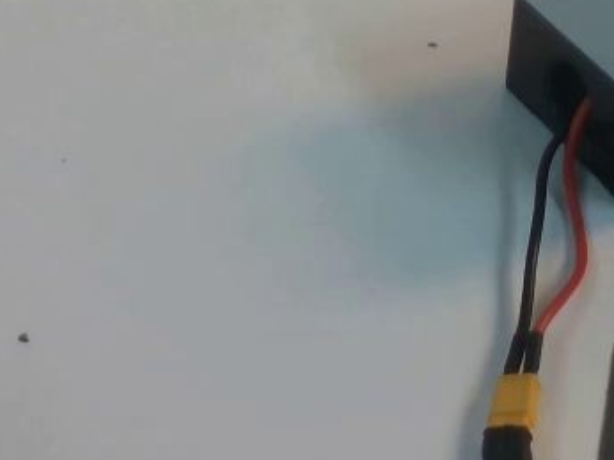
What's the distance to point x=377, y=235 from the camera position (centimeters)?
About 30.6 cm.
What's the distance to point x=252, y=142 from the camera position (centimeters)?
About 33.8 cm.
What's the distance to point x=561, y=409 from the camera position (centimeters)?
About 26.4 cm.
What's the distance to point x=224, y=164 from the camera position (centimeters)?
About 33.1 cm.
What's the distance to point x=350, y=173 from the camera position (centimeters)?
About 32.6 cm.
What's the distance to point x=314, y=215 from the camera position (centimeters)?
About 31.3 cm.
